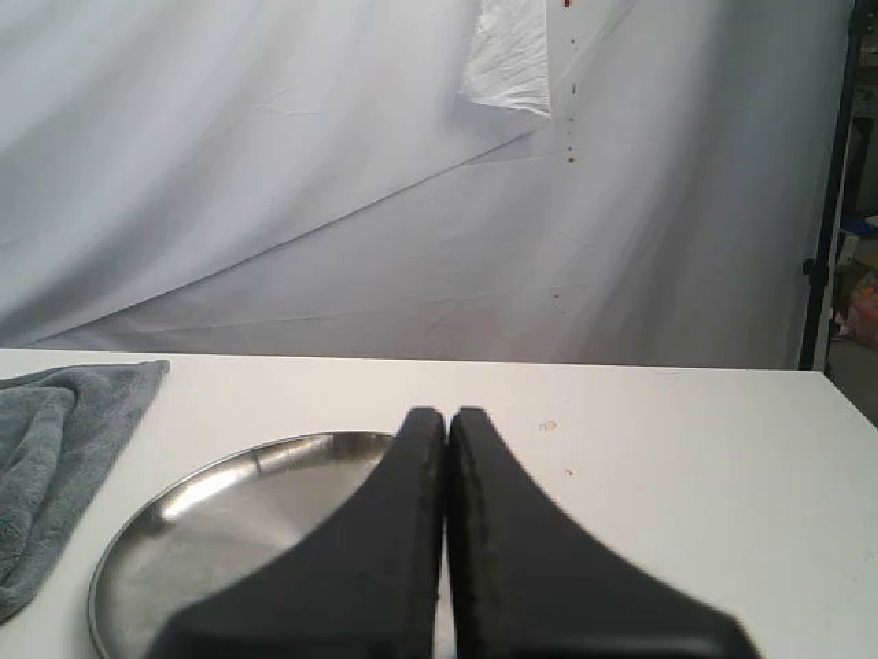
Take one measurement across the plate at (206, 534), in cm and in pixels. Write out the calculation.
Real span ≈ 22.1 cm
Edge pixels: (88, 622), (343, 432)
Span in the image = sqrt((343 - 88)^2 + (622 - 432)^2) = 318 px
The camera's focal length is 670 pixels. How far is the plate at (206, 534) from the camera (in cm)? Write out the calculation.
Depth = focal length * real span / span in the image = 670 * 22.1 / 318 = 46.6 cm
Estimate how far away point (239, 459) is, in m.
0.525
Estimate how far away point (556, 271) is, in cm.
126.0
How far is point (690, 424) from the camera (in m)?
0.596
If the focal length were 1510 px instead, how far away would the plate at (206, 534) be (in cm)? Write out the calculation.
Depth = focal length * real span / span in the image = 1510 * 22.1 / 318 = 104.9 cm
